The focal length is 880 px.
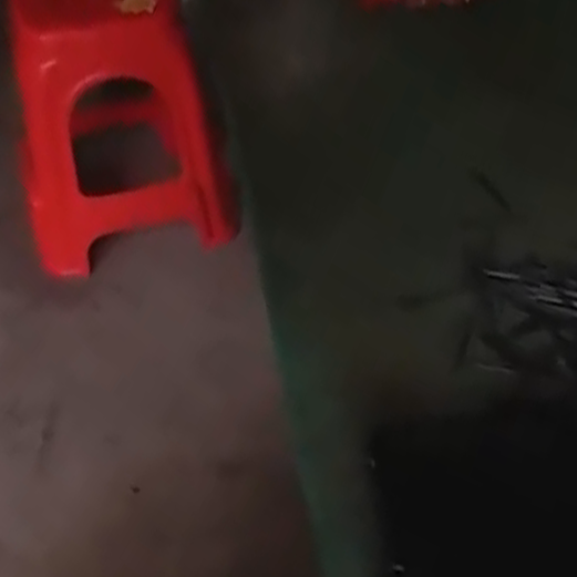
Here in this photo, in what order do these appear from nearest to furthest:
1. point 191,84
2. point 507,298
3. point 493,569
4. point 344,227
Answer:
point 493,569 → point 507,298 → point 344,227 → point 191,84

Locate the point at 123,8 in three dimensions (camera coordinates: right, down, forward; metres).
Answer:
(-0.305, -0.519, 1.639)

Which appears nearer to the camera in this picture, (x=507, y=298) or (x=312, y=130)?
(x=507, y=298)

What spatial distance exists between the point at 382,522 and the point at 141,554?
2.599ft

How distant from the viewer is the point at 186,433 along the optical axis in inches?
54.61

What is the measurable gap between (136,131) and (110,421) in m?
0.569

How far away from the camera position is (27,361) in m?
1.573

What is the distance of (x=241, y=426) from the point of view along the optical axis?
136.7 centimetres

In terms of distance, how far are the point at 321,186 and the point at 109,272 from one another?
0.555 m

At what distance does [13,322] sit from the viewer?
1654 millimetres

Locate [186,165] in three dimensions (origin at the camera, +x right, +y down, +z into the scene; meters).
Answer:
(-0.201, -0.243, 1.751)

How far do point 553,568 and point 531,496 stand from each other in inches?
1.66

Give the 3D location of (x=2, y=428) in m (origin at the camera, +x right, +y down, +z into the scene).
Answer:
(-0.473, 0.231, 1.488)

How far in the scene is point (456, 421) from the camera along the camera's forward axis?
0.560 m

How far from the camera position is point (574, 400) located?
2.028ft

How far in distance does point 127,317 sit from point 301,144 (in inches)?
19.93

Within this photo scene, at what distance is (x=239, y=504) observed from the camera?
1.258 metres

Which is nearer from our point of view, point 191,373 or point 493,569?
point 493,569

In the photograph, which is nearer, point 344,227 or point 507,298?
point 507,298

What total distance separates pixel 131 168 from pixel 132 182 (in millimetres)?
25

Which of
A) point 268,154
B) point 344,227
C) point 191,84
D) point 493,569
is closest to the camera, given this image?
point 493,569

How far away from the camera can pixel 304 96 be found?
1.271 m

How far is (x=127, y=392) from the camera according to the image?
147.4cm
